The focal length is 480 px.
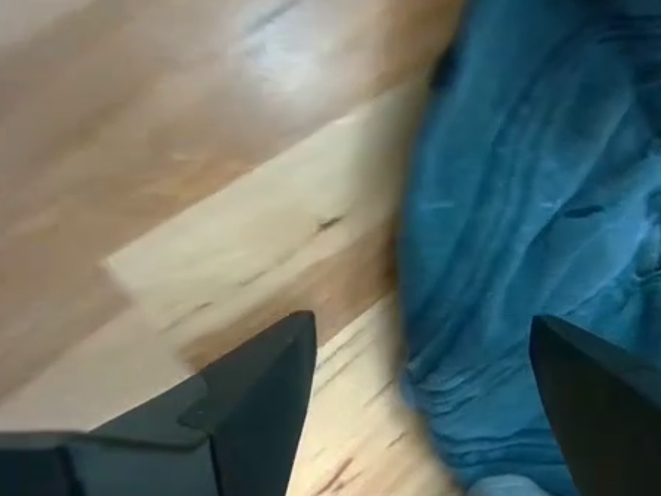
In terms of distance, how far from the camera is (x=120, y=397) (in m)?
0.093

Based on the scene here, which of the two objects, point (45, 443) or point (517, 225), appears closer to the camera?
point (45, 443)

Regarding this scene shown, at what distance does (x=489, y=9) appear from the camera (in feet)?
0.335

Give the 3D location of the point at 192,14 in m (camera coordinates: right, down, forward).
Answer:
(-0.022, -0.038, 0.081)

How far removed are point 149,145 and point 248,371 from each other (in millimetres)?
41

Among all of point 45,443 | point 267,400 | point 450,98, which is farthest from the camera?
point 450,98

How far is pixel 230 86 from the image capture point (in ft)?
0.284

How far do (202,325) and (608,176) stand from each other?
0.389 ft

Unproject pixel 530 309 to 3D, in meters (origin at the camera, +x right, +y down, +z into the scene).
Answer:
(0.054, 0.017, 0.125)

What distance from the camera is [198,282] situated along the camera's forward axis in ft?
0.307

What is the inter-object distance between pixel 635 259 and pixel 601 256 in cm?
3.6

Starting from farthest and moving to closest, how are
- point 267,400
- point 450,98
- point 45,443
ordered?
point 450,98 > point 267,400 > point 45,443

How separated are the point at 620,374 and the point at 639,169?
0.094m

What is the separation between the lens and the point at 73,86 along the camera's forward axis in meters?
0.077

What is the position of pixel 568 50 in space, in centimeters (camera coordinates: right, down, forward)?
(6.1, -5.1, 11.7)

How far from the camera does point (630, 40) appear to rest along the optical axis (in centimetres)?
12.2

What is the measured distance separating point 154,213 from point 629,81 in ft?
0.430

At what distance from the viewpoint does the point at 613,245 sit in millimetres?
131

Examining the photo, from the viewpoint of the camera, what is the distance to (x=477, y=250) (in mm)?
115

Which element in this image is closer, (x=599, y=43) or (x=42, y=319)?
(x=42, y=319)

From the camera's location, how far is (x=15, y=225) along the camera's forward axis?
79mm

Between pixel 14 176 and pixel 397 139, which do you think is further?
pixel 397 139

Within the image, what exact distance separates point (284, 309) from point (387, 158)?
0.039 metres
